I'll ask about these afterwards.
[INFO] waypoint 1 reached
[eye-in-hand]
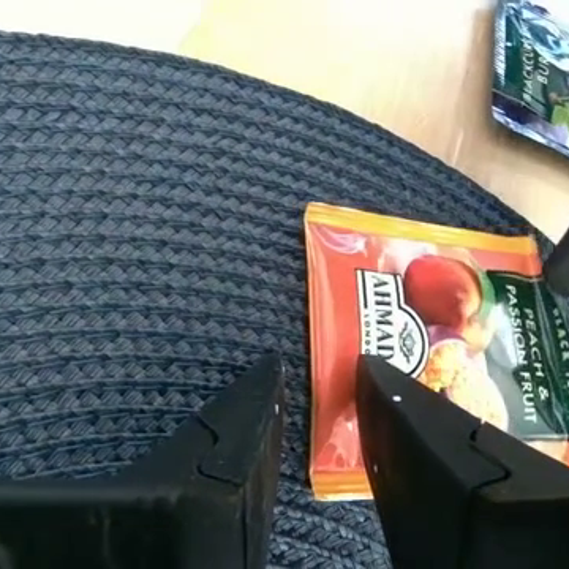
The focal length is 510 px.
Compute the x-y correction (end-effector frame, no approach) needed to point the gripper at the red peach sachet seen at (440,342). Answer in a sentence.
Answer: Move 1.3 inches right and 0.2 inches up to align with the red peach sachet seen at (440,342).
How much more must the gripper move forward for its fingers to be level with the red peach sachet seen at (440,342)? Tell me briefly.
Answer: Roughly 0.4 inches.
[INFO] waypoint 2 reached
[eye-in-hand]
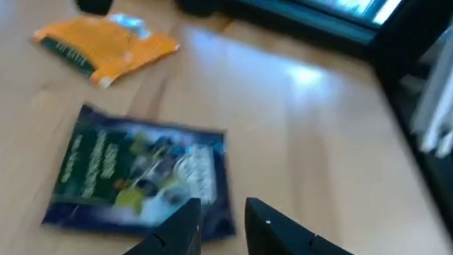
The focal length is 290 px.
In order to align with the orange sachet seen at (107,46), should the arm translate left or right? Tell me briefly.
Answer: left
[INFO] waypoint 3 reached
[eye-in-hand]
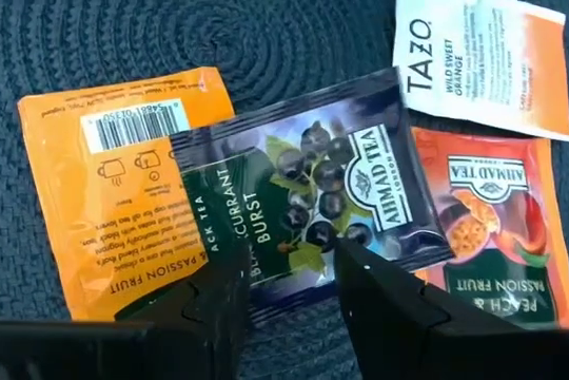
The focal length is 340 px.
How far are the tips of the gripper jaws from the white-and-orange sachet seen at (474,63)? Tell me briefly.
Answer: 4.7 inches in a straight line.
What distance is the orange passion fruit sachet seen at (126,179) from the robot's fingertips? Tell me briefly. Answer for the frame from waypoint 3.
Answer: Estimated at 2.2 inches.
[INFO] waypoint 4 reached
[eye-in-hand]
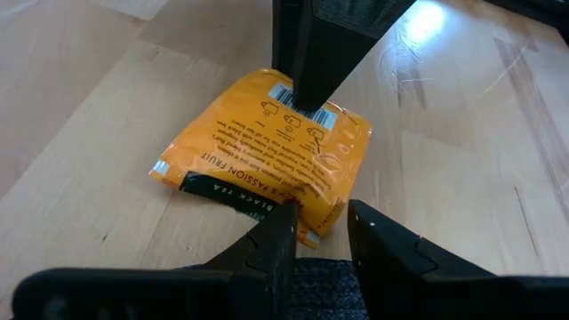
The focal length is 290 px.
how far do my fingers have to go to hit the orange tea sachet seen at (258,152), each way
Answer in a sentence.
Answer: The move is 0.8 inches left, 0.8 inches up and 0.4 inches forward.
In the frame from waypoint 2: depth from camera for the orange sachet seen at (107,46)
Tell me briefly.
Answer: Looks like 7.4 inches.
